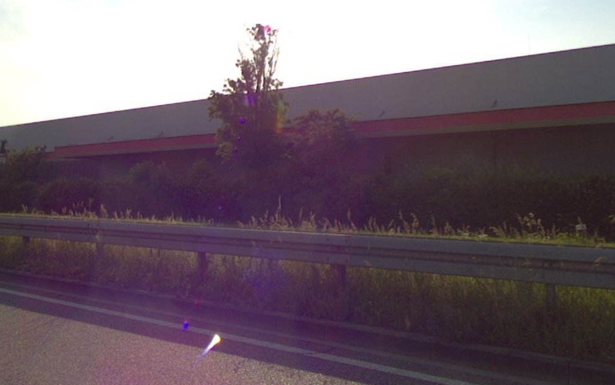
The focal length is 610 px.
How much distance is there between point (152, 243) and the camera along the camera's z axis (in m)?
7.87

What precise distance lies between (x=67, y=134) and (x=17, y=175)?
9.89 metres

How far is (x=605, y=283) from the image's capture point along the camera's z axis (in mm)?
5237

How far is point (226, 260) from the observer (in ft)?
25.5

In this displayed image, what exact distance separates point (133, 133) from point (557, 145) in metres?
35.7

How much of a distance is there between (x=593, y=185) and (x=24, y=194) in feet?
137

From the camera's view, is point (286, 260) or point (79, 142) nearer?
point (286, 260)

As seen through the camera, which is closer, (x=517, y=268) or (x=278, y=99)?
(x=517, y=268)

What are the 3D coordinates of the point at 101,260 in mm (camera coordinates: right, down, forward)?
(-2974, 965, 8579)

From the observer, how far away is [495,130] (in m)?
33.8

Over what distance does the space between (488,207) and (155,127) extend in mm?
34159

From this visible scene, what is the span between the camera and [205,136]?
45.0m

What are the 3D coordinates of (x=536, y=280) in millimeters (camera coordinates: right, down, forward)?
(1825, 689, 5307)

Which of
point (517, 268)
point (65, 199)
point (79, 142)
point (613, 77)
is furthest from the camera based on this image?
point (79, 142)

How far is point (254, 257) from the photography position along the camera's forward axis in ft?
23.6

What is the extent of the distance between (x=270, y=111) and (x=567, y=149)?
1659 centimetres

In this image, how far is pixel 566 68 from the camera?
118 ft

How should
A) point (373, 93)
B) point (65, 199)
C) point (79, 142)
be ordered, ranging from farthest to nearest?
1. point (79, 142)
2. point (65, 199)
3. point (373, 93)

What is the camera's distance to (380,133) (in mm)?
37379

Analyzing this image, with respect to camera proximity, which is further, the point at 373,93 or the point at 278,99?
the point at 373,93

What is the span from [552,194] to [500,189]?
6.48 feet

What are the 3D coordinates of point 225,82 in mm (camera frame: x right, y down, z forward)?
(-4897, -6352, 35870)

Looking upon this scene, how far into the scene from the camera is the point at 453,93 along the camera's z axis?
129 feet
